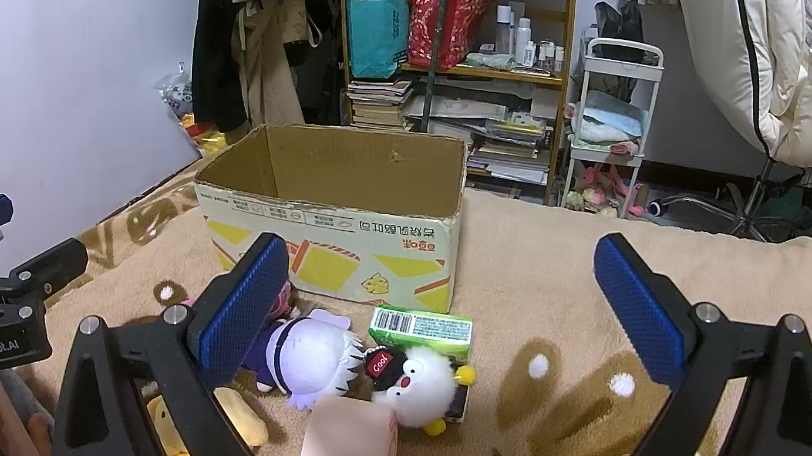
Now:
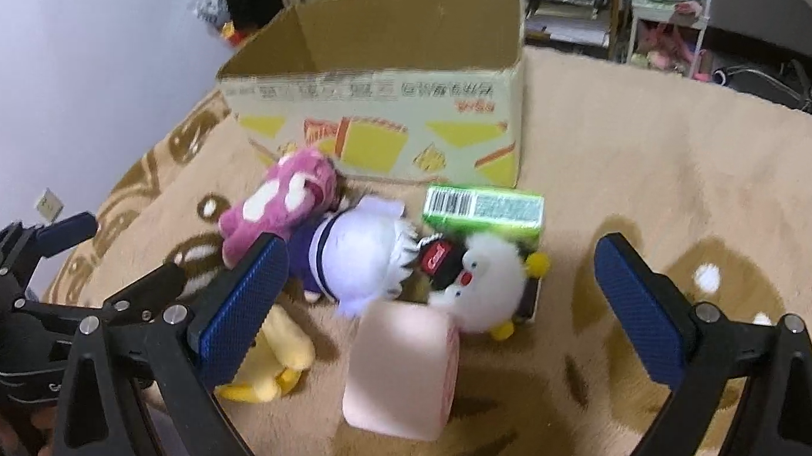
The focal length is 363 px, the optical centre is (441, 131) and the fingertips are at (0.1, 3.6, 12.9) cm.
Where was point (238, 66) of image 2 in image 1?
[213, 173]
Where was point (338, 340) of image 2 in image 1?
[287, 427]
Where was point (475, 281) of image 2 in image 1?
[414, 384]
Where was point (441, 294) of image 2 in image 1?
[383, 393]
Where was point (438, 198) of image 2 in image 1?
[383, 317]
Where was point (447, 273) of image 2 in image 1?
[389, 376]
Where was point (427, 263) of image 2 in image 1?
[372, 368]
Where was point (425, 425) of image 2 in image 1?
out of view
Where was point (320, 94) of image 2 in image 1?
[287, 217]
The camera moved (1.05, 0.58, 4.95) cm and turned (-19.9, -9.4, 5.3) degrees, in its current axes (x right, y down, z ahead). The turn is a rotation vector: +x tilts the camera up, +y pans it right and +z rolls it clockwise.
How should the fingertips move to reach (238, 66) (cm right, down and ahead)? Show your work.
In image 1: (213, 173)
Lens distortion: too large to triangulate
Depth by eye ≈ 28.5 cm
Right of the camera ≈ -18.2 cm
Down from the camera ≈ -5.8 cm
From the fingertips = (right, down, depth) - fingertips = (-18.2, -5.8, 28.5) - (0.1, 3.6, 12.9) = (-18.3, -9.4, 15.6) cm
Would closing now pinch that exact spot? no
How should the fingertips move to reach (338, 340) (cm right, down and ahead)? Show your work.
In image 1: (287, 427)
Lens distortion: too large to triangulate
Depth by eye ≈ 21.2 cm
Right of the camera ≈ -7.1 cm
Down from the camera ≈ 14.4 cm
From the fingertips = (right, down, depth) - fingertips = (-7.1, 14.4, 21.2) - (0.1, 3.6, 12.9) = (-7.2, 10.8, 8.3) cm
Would closing now pinch that exact spot? no
